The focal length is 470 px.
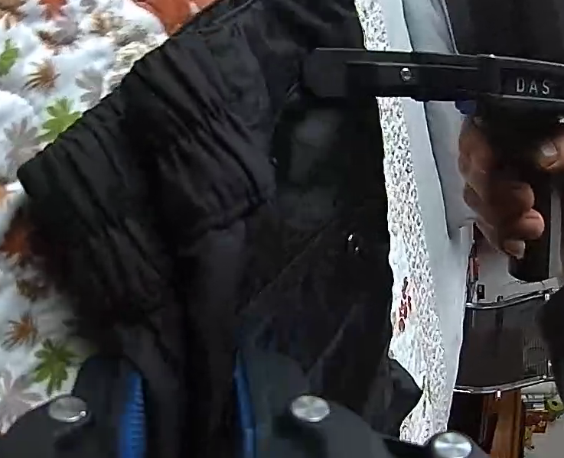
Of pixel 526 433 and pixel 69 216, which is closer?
pixel 69 216

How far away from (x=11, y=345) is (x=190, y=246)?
0.163 ft

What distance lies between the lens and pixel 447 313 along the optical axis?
1058 mm

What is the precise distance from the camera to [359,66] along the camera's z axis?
165 mm

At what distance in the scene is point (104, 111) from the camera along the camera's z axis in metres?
0.10

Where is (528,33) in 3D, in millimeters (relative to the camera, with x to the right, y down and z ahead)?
(127, -93, 197)

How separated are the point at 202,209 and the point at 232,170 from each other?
0.52 inches

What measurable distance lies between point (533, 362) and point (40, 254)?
1.78 m

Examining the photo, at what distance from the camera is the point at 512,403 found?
7.031 feet

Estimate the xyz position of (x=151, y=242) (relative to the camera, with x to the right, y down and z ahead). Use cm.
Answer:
(-2.9, 0.3, 10.4)

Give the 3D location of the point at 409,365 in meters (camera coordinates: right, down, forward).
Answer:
(0.194, 0.200, 0.663)

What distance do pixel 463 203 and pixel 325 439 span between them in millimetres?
1112

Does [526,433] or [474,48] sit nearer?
[474,48]

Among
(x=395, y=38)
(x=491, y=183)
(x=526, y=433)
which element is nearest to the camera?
(x=491, y=183)

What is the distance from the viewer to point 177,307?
10.6cm

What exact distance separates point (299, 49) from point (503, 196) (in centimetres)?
13.6

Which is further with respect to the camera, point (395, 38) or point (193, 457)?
point (395, 38)

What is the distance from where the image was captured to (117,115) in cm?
10.4

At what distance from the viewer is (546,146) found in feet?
0.68

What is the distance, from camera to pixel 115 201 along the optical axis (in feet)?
0.33

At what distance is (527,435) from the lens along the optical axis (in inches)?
96.77

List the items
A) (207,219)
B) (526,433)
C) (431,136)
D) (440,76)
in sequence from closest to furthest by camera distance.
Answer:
(207,219), (440,76), (431,136), (526,433)
